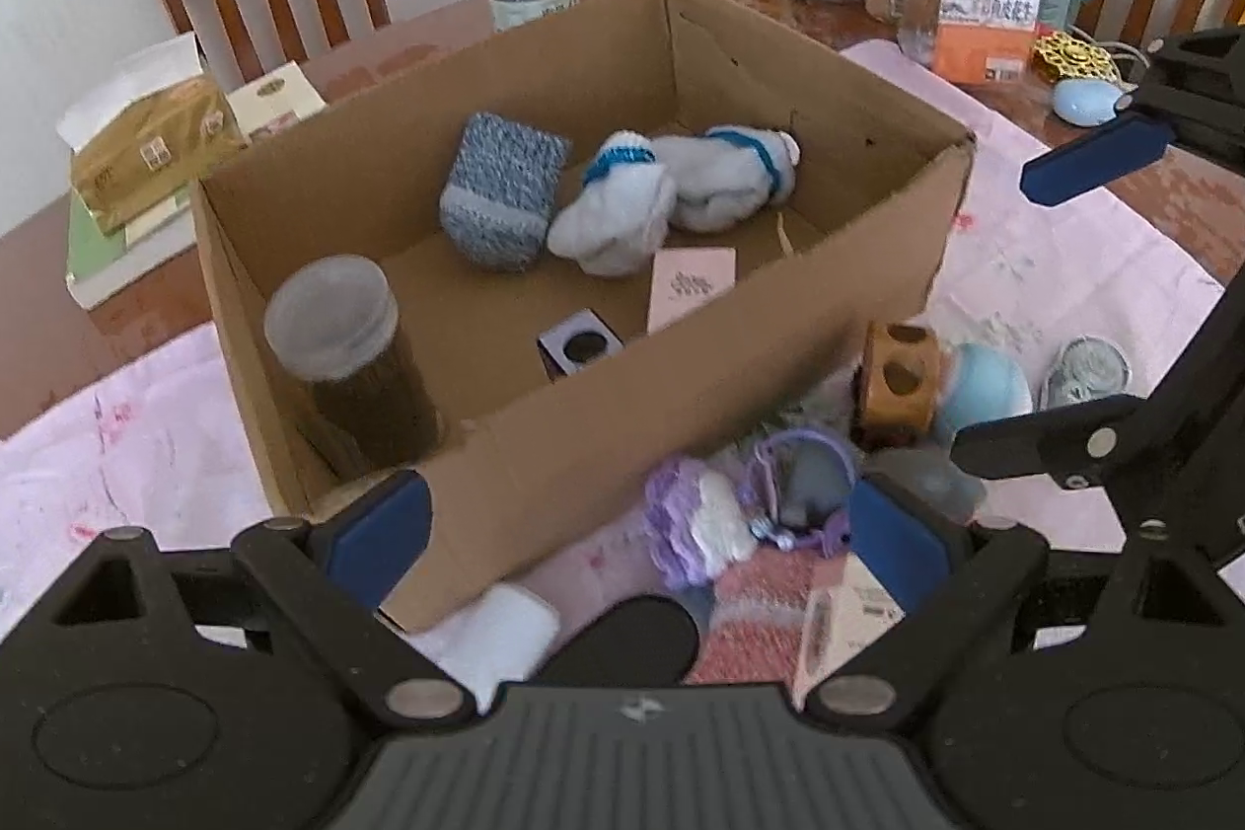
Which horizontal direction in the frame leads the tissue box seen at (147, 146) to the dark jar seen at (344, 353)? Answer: right
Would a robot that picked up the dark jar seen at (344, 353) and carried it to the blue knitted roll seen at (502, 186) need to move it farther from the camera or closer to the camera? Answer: farther
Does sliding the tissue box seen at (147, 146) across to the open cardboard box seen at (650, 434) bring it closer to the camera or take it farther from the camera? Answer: closer
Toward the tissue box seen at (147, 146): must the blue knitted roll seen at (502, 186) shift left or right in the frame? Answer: left
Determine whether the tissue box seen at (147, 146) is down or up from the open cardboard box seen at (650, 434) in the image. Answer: up
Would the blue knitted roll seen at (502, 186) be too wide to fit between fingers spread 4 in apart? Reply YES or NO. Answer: NO
